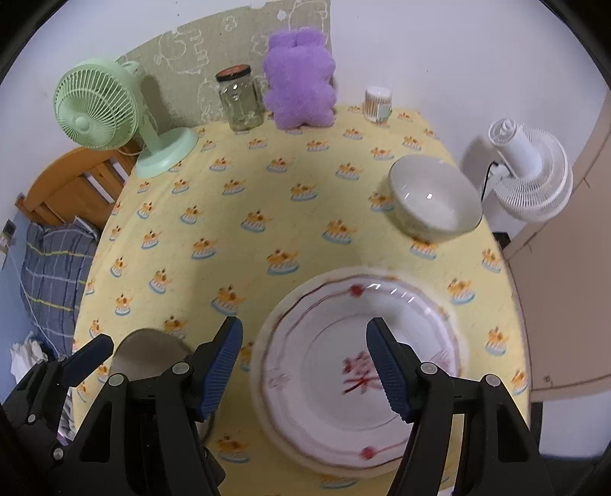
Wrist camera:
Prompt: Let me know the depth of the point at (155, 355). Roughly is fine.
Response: 17cm

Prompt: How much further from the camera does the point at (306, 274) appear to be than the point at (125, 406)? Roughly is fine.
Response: 23cm

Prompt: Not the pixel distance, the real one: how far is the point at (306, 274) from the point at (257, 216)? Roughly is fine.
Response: 11cm

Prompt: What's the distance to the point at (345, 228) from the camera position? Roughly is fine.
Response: 30cm

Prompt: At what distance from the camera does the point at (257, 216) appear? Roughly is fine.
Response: 32cm

